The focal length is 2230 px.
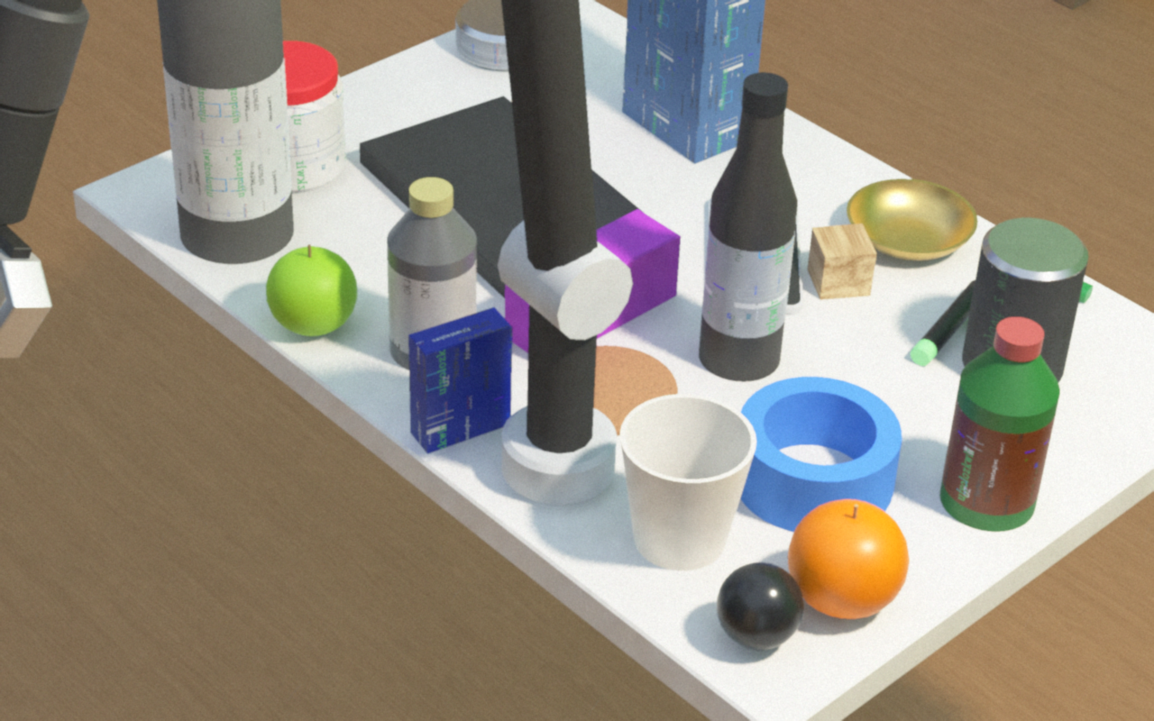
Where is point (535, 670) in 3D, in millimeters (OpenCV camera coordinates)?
(-41, 312, 2239)

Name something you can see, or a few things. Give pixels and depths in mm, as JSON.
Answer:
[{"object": "box", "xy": [460, 379], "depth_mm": 1505}, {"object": "bottle", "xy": [428, 266], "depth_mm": 1538}]

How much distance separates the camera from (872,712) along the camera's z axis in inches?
86.98

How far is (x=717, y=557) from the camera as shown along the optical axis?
1.454 metres

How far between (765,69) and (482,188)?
1.486m

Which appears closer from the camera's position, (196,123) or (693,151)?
(196,123)

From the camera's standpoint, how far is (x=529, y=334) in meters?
1.439

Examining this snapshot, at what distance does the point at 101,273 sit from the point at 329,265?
1213 millimetres

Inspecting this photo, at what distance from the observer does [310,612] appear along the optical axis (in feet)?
7.527

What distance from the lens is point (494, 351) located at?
150.7 centimetres

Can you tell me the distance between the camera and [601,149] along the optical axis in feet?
6.026

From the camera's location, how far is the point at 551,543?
4.802 ft

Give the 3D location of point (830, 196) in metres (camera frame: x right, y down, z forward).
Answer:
(0.204, -0.132, 1.793)

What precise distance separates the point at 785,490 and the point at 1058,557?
0.654 feet

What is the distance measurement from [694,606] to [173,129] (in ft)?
1.784

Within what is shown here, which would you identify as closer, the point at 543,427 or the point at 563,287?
the point at 563,287

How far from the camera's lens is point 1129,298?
9.071ft

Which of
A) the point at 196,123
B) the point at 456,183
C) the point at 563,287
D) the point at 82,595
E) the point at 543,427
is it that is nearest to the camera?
the point at 563,287
